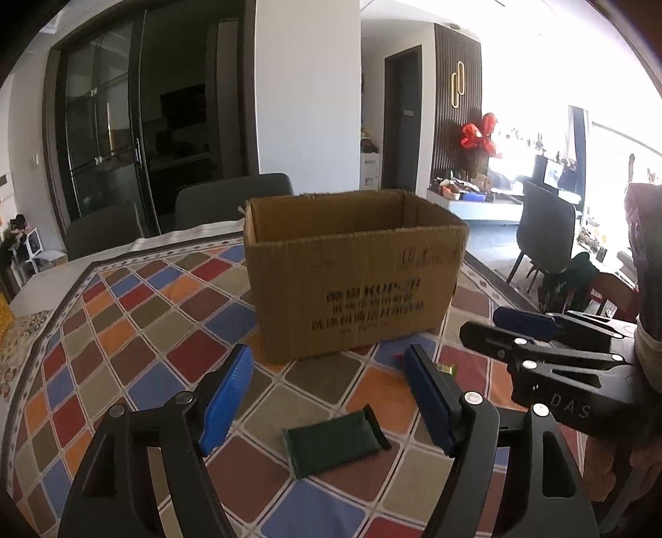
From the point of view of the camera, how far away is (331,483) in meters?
0.170

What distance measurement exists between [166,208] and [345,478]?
3.647 m

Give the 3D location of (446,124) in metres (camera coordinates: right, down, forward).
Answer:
(1.209, -1.600, 2.031)

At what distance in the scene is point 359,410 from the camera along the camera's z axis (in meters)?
0.225

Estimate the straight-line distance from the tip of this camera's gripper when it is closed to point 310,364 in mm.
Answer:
167

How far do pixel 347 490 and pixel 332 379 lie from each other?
126mm

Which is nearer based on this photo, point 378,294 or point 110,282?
point 378,294

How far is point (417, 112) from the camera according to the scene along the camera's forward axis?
2.393 metres

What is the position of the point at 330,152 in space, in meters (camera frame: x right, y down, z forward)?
(0.018, -0.750, 1.346)

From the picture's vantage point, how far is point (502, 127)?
207.2cm

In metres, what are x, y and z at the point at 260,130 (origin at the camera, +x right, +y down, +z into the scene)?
(-0.360, -0.816, 1.164)

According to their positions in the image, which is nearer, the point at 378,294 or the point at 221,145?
the point at 378,294

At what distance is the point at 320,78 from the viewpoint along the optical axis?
1.072m

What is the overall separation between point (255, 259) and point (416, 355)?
148 millimetres

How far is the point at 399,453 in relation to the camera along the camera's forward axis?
0.191 metres

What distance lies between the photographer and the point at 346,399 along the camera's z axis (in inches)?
9.67

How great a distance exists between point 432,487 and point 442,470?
20mm

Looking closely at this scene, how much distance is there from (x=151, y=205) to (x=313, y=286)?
1596 millimetres

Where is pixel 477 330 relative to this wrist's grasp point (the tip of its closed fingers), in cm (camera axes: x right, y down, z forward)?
(9.2, -0.5, 0.5)

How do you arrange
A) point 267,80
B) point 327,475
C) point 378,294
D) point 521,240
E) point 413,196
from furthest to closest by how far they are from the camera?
point 521,240, point 267,80, point 413,196, point 378,294, point 327,475

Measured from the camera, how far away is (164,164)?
262.2 centimetres

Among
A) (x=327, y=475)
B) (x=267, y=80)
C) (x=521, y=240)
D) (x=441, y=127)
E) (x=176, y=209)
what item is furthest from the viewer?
(x=441, y=127)

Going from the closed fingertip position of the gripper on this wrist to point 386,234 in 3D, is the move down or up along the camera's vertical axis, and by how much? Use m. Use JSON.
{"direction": "up", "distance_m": 0.076}

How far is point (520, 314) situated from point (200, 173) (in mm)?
3458

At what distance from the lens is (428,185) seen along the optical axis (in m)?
2.434

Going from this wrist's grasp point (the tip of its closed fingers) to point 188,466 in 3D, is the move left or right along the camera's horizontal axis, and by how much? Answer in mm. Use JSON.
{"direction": "left", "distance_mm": 36}

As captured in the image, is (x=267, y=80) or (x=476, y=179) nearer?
(x=267, y=80)
